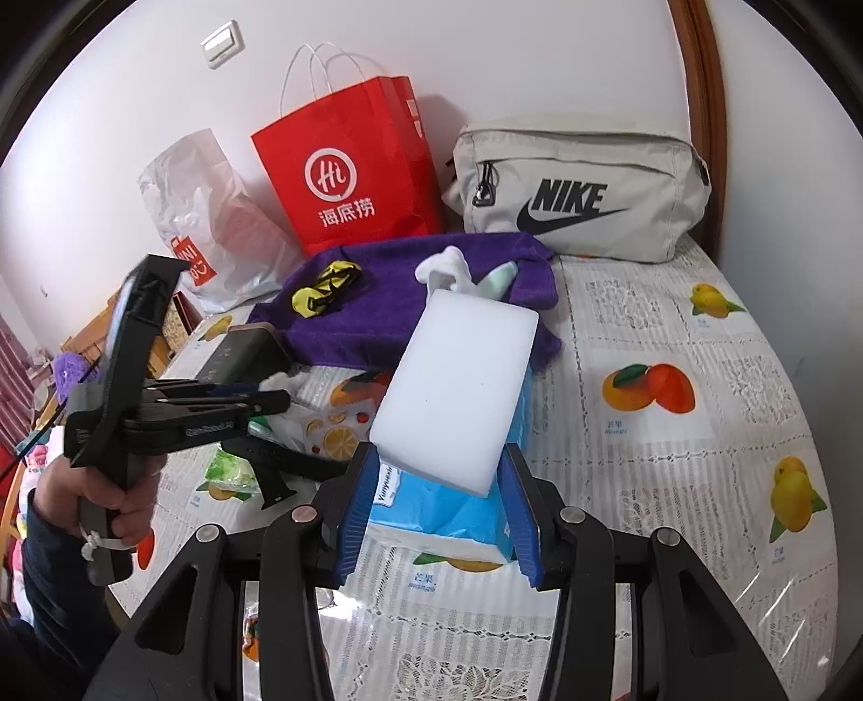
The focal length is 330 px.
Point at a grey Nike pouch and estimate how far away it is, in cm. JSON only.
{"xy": [594, 186], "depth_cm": 31.8}
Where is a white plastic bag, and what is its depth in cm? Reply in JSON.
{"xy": [241, 256], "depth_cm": 44.8}
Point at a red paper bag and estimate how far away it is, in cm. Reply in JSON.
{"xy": [349, 166], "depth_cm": 38.6}
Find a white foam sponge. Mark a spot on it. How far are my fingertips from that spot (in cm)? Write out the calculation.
Where the fingertips would meet: at (441, 458), depth ≈ 12.9 cm
White foam sponge: at (445, 414), depth ≈ 11.6 cm
Forward = object depth - fingertip depth = 11.6 - 12.9 = -1.3 cm
Right of the fingertips ≈ 0.1 cm
Down from the fingertips ≈ -2.0 cm
Total distance = √(forward² + right² + down²) = √((-1.3)² + 0.1² + (-2.0)²) = 2.4 cm
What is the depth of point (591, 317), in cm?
30.0
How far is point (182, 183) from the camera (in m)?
0.34
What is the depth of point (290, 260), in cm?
51.8
